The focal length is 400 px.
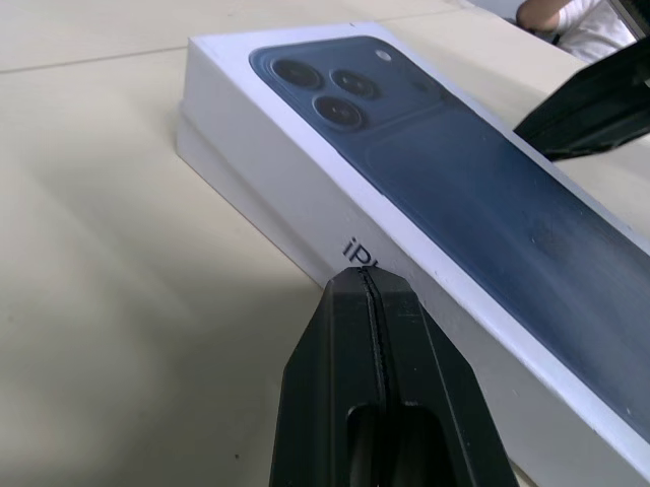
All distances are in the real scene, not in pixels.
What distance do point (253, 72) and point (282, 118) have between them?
2.0 cm

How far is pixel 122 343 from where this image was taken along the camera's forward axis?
0.099 meters

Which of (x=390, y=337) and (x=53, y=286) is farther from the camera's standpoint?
(x=53, y=286)

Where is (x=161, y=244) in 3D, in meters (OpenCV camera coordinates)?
(-0.050, 0.000, 0.121)

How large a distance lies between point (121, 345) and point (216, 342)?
0.023 meters

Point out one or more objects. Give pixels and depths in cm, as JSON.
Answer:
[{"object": "white box", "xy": [198, 143], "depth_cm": 13.2}]

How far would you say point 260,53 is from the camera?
0.119 metres

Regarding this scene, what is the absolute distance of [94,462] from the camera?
0.271 feet

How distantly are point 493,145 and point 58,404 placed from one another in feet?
0.478

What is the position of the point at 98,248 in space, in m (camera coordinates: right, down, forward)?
(-0.066, 0.001, 0.114)

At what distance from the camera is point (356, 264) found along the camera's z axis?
10.2 centimetres

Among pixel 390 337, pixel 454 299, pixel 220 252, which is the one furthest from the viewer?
pixel 220 252

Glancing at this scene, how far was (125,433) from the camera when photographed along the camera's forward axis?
0.285 ft

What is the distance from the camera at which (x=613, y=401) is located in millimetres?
84

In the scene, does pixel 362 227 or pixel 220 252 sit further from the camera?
pixel 220 252

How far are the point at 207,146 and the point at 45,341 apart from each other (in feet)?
0.234

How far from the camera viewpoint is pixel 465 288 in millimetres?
88

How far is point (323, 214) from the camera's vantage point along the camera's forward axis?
0.339 ft
